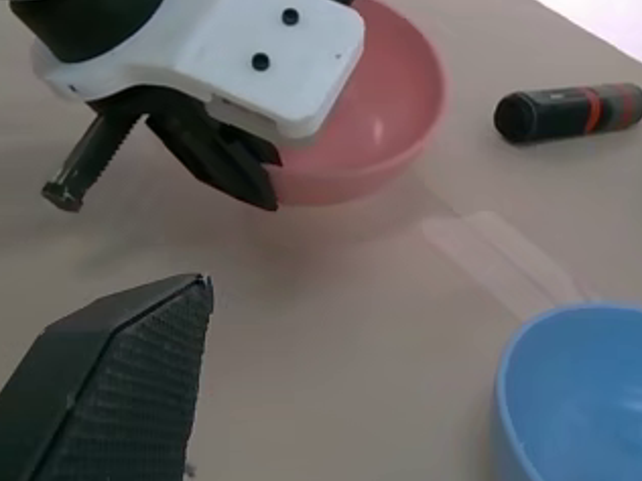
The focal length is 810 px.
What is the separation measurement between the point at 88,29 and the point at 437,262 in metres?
0.207

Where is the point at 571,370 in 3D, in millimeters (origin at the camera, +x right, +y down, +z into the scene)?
(98, 51, 307)

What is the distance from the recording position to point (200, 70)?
0.898 feet

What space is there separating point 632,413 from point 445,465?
8.1cm

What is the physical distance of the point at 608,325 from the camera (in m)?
0.306

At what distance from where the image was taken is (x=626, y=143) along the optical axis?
603mm

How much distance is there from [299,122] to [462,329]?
149 millimetres

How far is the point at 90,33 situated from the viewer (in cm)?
28.2

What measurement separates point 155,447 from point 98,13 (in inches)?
8.80

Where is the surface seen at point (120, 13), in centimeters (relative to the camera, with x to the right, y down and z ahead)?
(-6.8, -7.8, 28.0)

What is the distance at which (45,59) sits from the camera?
0.303 meters

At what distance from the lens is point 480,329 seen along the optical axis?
1.221 ft

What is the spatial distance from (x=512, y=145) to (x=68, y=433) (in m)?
0.517

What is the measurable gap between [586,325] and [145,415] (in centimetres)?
25.1

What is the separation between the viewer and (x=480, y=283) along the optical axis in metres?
0.404

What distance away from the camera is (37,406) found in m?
0.070

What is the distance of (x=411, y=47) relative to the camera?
389mm

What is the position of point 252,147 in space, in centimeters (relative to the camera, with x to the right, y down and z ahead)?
(-2.7, -3.8, 32.8)
